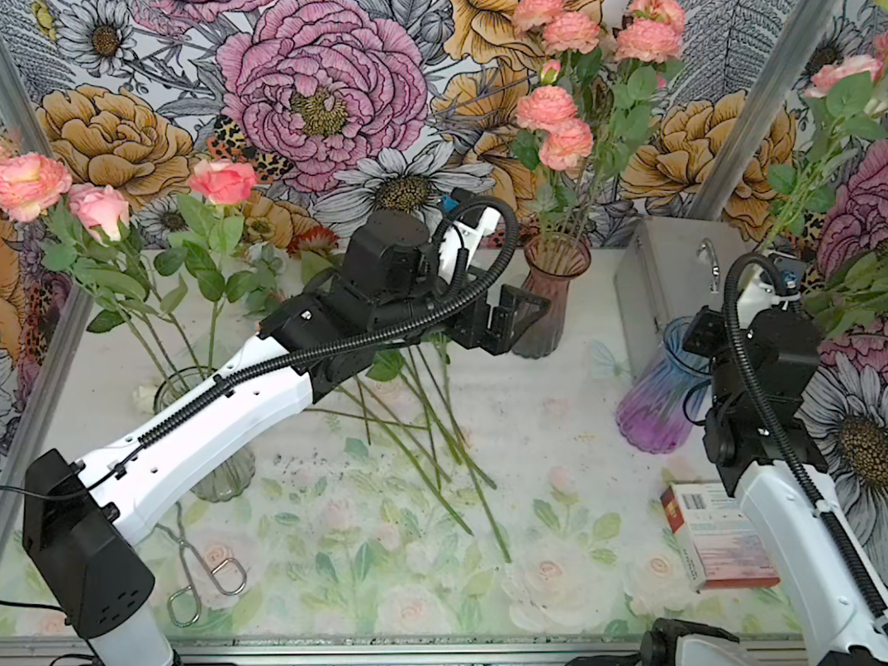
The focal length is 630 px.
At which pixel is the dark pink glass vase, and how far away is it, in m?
(553, 258), 0.983 m
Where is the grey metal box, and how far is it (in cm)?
(667, 270), 100.1 cm
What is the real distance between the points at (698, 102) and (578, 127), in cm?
35.5
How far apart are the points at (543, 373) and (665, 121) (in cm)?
47.3
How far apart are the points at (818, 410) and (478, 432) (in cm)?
49.1
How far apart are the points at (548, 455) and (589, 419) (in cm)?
10.0
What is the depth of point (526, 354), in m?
1.064
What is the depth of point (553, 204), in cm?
89.8
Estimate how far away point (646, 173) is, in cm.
114.8
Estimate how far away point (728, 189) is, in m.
1.127
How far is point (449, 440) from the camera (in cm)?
97.4
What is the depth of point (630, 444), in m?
0.965
